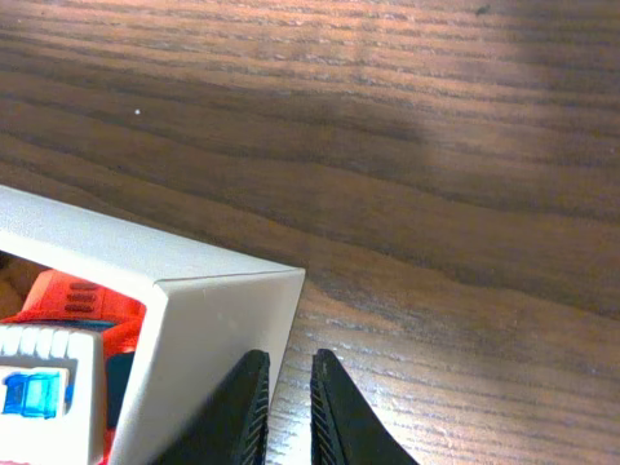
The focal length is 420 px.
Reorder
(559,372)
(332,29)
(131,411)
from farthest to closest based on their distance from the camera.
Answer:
(332,29) > (559,372) > (131,411)

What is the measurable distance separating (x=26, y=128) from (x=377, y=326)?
16.8 cm

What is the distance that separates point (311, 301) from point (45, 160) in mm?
128

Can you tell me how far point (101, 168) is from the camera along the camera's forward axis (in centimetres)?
16.7

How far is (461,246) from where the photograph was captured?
14.3 cm

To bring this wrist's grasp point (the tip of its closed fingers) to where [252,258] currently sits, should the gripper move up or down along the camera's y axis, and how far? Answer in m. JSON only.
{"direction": "up", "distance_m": 0.025}

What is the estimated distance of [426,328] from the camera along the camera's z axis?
14.2cm

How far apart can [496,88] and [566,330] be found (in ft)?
0.268

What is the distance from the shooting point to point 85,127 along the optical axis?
0.556 ft

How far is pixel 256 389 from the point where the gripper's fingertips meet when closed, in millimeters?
21

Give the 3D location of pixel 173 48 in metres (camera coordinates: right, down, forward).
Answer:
(-0.055, -0.074, 0.165)

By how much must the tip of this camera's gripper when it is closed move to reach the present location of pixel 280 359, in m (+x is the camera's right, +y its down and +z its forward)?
(-0.004, 0.010, 0.051)

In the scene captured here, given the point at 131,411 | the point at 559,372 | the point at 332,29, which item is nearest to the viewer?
the point at 131,411

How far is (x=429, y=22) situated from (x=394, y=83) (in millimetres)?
25

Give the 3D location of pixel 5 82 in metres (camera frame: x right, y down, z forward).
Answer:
(-0.136, -0.067, 0.177)

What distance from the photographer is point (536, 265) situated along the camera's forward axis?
0.455ft

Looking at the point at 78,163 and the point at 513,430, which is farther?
the point at 78,163

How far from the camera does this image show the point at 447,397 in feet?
0.459

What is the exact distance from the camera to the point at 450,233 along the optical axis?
144 mm

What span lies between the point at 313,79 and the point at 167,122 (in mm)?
60

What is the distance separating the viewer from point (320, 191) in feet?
0.498

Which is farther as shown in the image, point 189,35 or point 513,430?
point 189,35

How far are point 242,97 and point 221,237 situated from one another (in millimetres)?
54

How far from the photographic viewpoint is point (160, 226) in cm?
16.1

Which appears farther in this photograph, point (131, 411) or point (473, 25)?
point (473, 25)

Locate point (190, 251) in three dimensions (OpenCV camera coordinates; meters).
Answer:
(-0.034, 0.005, 0.118)

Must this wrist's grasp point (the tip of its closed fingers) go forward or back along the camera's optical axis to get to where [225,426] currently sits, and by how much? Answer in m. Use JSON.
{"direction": "back", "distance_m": 0.035}
